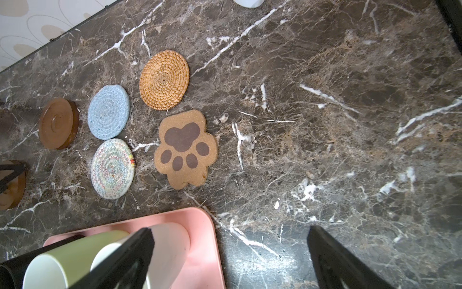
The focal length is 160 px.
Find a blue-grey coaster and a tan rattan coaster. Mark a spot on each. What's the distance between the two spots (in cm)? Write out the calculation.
Blue-grey coaster: pixel (109, 104), depth ≈ 32.7 cm
Tan rattan coaster: pixel (164, 78), depth ≈ 30.1 cm
Gap in the image plane ≈ 12.8 cm
Depth gap = 32.7 - 30.1 = 2.6 cm
Distance = √(gap in the image plane² + depth gap²) = √(12.8² + 2.6²) = 13.1 cm
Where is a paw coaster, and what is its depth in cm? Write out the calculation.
Position in the image: (186, 152)
Opposite edges: (174, 115), (194, 185)
Span in the image = √((194 - 174)² + (185 - 115)²) = 73 px
True span ≈ 11.9 cm
Depth = focal length × true span / span in the image = 160 × 11.9 / 73 = 26.1 cm
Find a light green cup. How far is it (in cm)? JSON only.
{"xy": [63, 267], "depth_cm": 18.9}
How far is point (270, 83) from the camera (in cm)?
25.0
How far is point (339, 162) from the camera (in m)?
0.22
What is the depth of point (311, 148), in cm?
22.7
